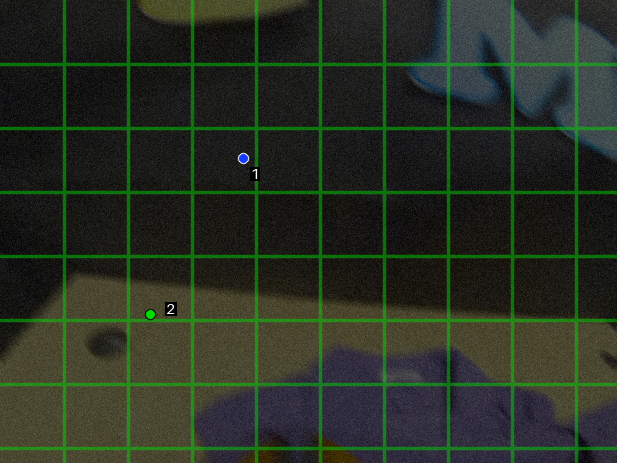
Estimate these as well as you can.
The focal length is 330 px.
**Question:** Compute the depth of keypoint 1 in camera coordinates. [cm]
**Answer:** That's 41.3 cm.

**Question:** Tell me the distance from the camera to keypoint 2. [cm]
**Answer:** About 42.0 cm.

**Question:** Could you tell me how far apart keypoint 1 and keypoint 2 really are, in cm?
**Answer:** About 28.2 cm, straight-line.

